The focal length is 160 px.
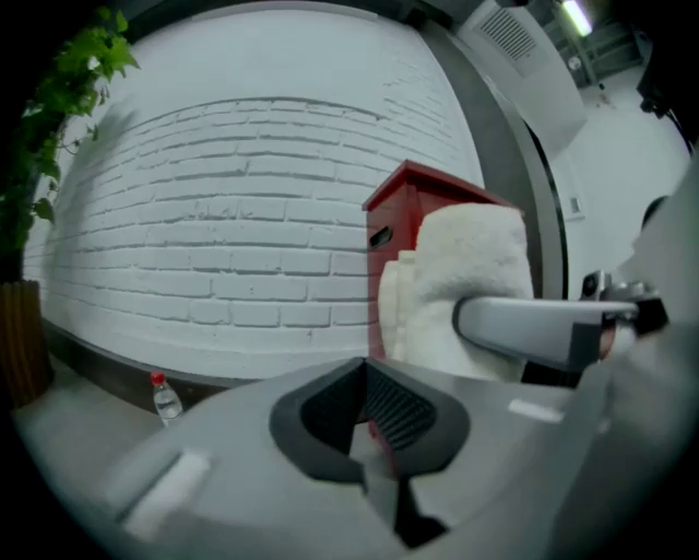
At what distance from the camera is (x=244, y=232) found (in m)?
0.348

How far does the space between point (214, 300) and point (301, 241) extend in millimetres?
261

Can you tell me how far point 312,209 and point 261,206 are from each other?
0.130 m

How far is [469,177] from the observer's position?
0.548 meters

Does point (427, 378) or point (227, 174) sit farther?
point (227, 174)

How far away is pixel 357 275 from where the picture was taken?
42.6 cm

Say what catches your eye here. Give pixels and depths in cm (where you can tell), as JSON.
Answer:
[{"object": "white brick wall", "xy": [241, 220], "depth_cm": 34.5}, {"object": "box", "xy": [404, 231], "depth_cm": 22.1}, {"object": "cloth", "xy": [459, 286]}]

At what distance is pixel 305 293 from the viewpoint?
15.31 inches

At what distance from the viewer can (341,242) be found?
16.28 inches

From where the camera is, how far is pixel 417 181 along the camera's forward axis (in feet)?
0.681

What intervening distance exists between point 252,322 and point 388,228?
0.366 meters

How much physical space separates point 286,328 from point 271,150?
0.480 meters

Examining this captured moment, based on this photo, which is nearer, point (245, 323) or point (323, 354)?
point (245, 323)

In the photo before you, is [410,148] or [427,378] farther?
[410,148]

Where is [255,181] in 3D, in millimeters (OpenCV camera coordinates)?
(-256, -250, 351)

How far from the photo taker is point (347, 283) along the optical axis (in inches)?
16.48

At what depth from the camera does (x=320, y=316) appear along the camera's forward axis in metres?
0.399

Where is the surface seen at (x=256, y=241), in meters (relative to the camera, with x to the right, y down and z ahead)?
(-0.236, -0.089, 0.356)
